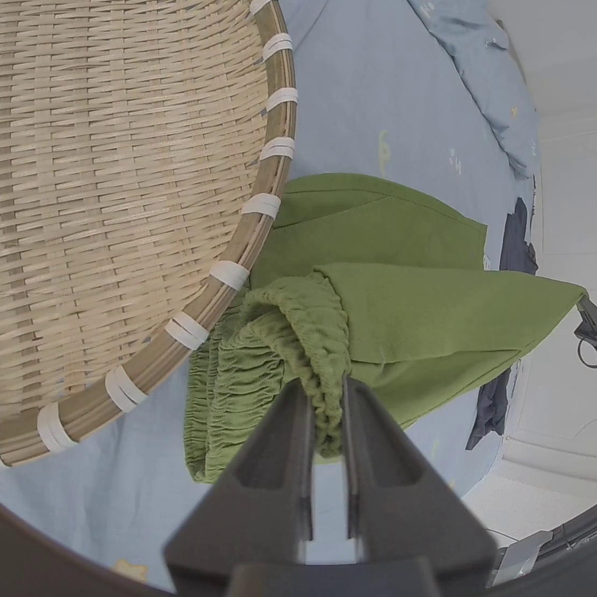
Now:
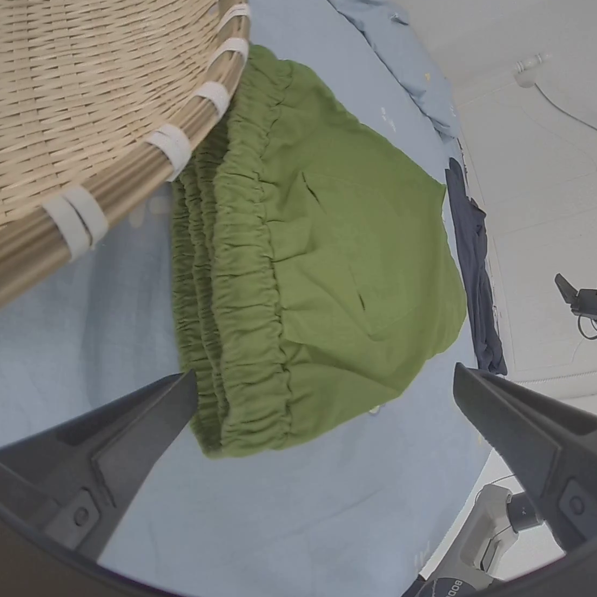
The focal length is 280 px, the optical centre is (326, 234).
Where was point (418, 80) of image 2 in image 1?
[503, 115]
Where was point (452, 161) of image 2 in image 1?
[519, 203]
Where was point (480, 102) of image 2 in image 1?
[567, 142]
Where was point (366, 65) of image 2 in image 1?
[447, 98]
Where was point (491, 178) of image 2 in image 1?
[557, 227]
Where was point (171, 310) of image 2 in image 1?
[188, 361]
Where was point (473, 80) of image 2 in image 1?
[565, 115]
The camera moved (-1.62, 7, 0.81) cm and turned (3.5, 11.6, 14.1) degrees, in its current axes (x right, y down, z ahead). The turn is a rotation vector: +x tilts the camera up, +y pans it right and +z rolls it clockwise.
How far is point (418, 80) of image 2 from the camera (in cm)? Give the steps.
Match in image 1: (503, 115)
Lens distortion: too large to triangulate
Depth ≈ 65.8 cm
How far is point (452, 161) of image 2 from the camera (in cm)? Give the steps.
Match in image 1: (519, 203)
Lens distortion: too large to triangulate
Depth ≈ 85.7 cm
